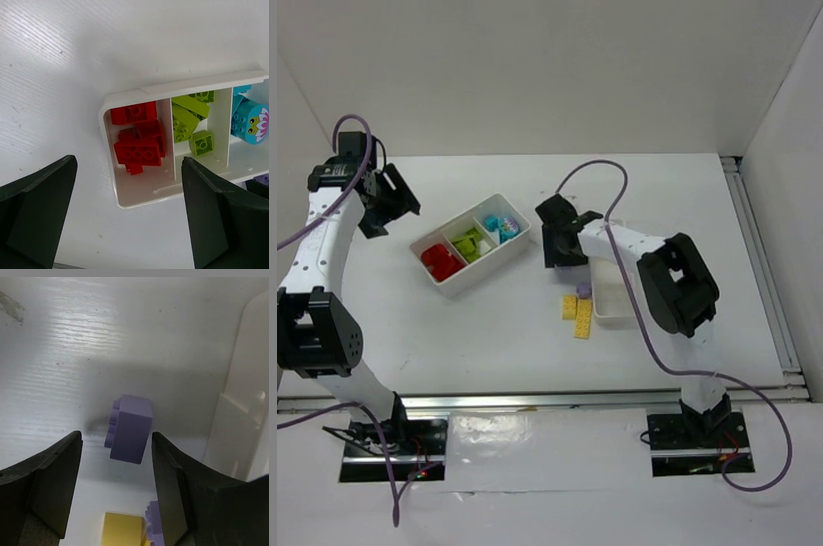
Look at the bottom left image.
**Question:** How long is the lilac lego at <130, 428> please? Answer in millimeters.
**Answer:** 42

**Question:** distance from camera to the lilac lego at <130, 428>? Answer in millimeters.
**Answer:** 124

